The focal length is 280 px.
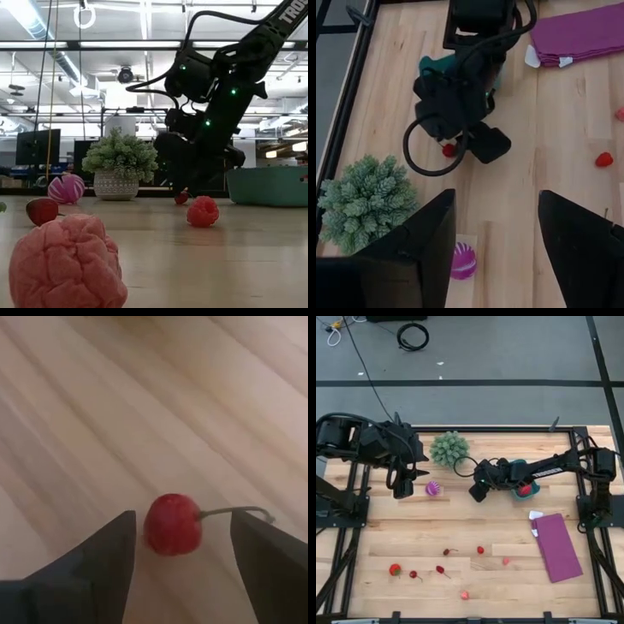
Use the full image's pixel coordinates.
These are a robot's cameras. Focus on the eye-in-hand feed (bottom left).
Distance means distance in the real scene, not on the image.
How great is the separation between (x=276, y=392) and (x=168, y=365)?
59 mm

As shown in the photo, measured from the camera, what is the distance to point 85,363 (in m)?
0.147

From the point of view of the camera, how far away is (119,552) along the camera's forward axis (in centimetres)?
7.6

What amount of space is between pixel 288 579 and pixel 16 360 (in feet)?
0.518

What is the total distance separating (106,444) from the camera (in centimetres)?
13.5

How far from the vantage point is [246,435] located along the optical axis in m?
0.137

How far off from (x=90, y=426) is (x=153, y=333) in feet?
0.210

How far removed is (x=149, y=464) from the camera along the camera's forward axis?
13.3cm

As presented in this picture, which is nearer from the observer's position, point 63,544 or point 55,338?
point 63,544

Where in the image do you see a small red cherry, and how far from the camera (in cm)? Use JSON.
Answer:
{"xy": [172, 523], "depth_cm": 11.3}

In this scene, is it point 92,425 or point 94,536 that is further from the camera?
point 92,425

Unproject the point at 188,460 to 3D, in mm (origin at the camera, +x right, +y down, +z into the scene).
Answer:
(17, -5, 133)

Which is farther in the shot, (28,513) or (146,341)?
(146,341)

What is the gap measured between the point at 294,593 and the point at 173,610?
6.4 cm

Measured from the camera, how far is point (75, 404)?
0.141 metres

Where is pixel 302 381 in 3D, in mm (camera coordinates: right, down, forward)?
(79, -47, 145)

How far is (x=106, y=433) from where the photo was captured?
0.137m

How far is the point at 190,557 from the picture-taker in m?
0.122
